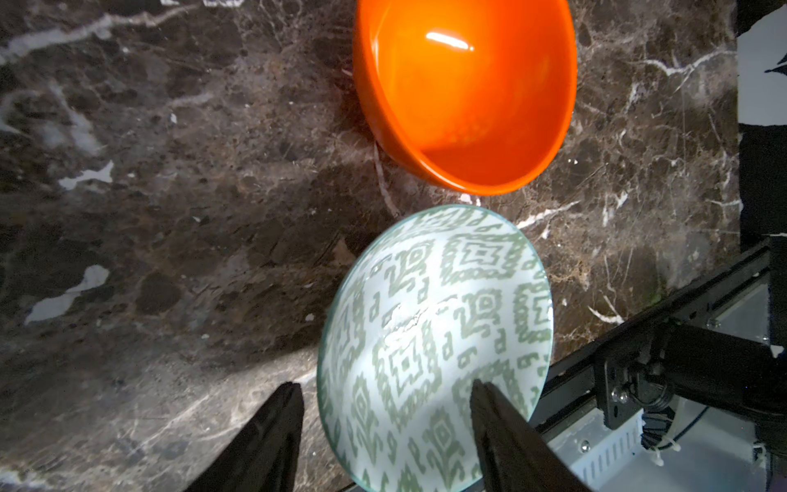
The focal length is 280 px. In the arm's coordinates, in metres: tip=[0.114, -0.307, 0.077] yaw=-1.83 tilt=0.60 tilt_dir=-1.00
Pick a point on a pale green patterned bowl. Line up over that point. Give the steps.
Pale green patterned bowl: pixel (441, 313)
Going straight down, the gripper lands at: (352, 349)
Gap right in the image ≈ 0.060 m
Gap up in the image ≈ 0.005 m
Image right, in the arm's axes = (cos(yaw), sin(yaw)) = (cos(-1.83), sin(-1.83)) = (-0.256, -0.967)
Image up, in the arm's axes = (-sin(yaw), cos(yaw)) = (0.967, -0.256)
Move = gap right · image right + gap up · image up = 0.060 · (-0.256, -0.967) + 0.005 · (0.967, -0.256) = (-0.011, -0.059) m
Goal = tip + move = (0.114, -0.307) + (-0.011, -0.059) = (0.103, -0.366) m
Distance to move = √((-0.011)² + (-0.059)²) = 0.060 m
Already lined up (within 0.02 m)? 0.060 ≥ 0.02, so no
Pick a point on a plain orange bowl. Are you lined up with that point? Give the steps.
Plain orange bowl: pixel (465, 69)
Going straight down, the gripper lands at: (352, 349)
Gap right in the image ≈ 0.071 m
Gap up in the image ≈ 0.140 m
Image right, in the arm's axes = (cos(yaw), sin(yaw)) = (cos(-1.83), sin(-1.83)) = (-0.256, -0.967)
Image up, in the arm's axes = (-sin(yaw), cos(yaw)) = (0.967, -0.256)
Move = gap right · image right + gap up · image up = 0.071 · (-0.256, -0.967) + 0.140 · (0.967, -0.256) = (0.117, -0.104) m
Goal = tip + move = (0.114, -0.307) + (0.117, -0.104) = (0.231, -0.411) m
Distance to move = √(0.117² + (-0.104)²) = 0.157 m
Lined up (within 0.02 m)? 0.157 ≥ 0.02, so no
